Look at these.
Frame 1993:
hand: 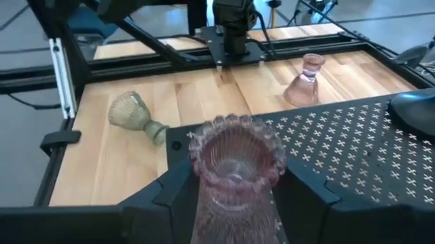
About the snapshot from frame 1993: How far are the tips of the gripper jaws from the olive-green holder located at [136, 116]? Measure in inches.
Approx. 12 inches.
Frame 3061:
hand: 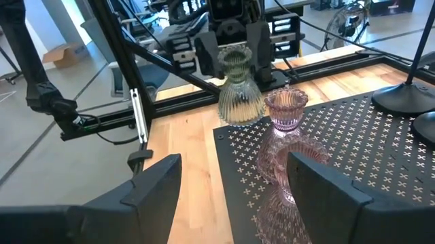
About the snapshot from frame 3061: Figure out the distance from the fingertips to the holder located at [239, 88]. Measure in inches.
Approx. 7 inches.
